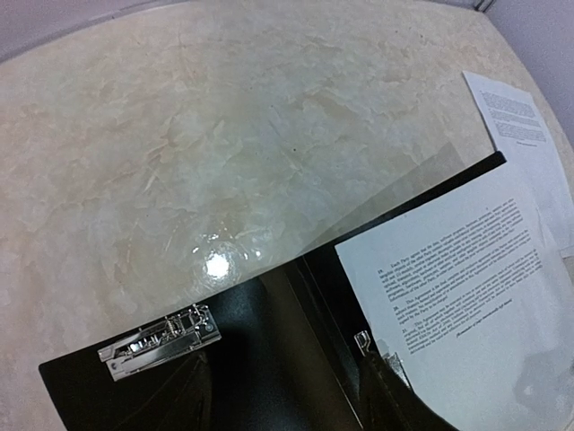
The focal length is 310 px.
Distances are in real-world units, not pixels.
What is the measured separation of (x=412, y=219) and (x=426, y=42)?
1.065 feet

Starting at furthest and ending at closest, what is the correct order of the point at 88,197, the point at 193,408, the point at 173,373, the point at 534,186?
the point at 534,186 → the point at 88,197 → the point at 173,373 → the point at 193,408

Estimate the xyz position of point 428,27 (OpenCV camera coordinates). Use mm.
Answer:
(242, -309, 412)

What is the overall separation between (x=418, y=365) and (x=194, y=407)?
219mm

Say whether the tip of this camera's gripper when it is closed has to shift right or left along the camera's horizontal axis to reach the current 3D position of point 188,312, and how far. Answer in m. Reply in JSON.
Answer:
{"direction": "left", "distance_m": 0.073}

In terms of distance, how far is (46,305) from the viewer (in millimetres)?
196

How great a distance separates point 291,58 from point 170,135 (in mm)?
164

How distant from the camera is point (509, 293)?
23.3 cm

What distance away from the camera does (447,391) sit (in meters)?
0.218

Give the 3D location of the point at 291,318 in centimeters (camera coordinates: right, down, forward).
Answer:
(0.5, 8.5, 23.1)

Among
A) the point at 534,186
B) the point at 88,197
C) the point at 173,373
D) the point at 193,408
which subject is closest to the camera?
the point at 193,408

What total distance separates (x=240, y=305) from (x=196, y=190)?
4.04 inches

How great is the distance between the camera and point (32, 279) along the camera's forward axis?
199 millimetres

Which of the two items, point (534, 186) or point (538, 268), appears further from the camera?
point (534, 186)

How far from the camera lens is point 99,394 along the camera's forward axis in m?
0.182

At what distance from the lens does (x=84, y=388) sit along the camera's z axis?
0.593 ft

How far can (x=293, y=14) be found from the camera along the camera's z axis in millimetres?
348

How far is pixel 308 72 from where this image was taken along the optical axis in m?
0.318

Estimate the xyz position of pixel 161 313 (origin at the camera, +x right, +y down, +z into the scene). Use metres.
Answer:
(-0.096, 0.081, 0.218)

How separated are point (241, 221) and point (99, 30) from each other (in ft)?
1.001

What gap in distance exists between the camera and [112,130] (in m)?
0.253

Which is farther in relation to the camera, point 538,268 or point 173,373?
point 538,268

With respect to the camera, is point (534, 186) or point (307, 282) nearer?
point (307, 282)

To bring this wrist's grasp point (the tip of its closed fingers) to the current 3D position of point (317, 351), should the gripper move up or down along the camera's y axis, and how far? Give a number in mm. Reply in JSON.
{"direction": "down", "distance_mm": 60}

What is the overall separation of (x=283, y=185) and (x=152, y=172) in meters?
0.118

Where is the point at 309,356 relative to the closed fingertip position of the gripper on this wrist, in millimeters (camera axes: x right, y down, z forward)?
(20, 63, 132)

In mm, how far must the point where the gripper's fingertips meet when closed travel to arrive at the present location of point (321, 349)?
150
